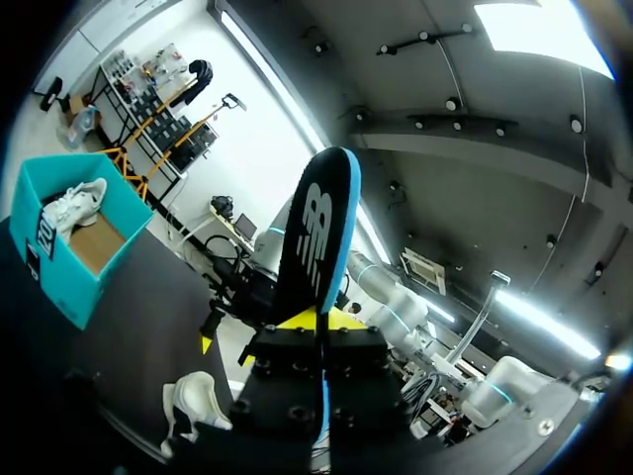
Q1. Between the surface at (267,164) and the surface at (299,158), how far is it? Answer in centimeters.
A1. They're about 56.5 cm apart.

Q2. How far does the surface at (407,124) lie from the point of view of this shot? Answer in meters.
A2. It's about 2.471 m away.

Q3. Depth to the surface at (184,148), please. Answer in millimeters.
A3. The camera is 2114 mm from the surface at (184,148).

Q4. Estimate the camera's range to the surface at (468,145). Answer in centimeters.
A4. Roughly 171.1 cm.

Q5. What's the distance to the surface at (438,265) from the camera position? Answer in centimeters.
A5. Approximately 369.2 cm.

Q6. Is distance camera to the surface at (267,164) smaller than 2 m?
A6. No

